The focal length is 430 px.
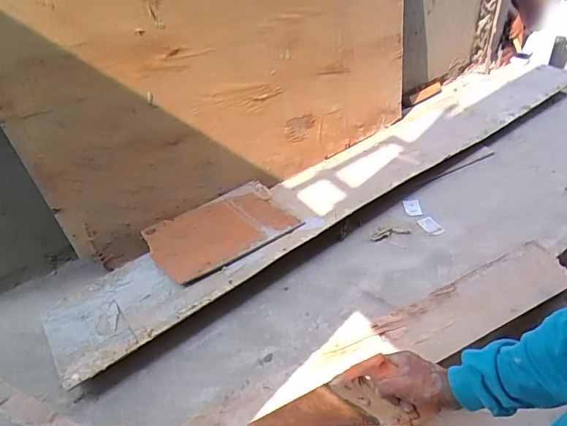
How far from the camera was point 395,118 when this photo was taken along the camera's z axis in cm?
203.0

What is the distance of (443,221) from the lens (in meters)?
1.574

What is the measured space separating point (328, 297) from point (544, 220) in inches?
34.30

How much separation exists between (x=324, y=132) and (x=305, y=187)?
0.352 metres

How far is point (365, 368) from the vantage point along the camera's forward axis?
0.619 m

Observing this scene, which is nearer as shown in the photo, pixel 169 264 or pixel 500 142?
pixel 169 264

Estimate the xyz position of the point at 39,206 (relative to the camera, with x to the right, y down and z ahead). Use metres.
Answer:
(-0.785, -0.020, 1.380)

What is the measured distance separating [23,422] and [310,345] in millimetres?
780

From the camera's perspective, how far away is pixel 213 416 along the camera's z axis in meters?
1.097

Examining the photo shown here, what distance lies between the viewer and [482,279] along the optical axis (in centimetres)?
135.3

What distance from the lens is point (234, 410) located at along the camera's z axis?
1.108 m

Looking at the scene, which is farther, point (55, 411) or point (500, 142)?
point (500, 142)

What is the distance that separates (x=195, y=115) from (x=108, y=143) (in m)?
0.287

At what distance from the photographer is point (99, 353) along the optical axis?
1.157 meters

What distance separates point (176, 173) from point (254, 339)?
625 mm

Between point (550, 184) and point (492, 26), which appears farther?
point (492, 26)

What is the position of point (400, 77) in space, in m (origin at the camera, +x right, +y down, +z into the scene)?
(0.546, -0.631, 2.007)

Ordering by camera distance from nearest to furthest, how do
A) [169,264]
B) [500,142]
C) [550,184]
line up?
1. [169,264]
2. [550,184]
3. [500,142]

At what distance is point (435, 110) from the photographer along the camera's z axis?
2.080 m

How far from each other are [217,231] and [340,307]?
0.476m

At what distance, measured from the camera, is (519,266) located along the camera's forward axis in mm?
1374

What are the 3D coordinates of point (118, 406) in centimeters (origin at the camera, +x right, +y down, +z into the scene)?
(-43.9, 51.2, 113.6)

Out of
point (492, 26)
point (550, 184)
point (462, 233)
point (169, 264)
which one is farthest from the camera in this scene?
point (492, 26)
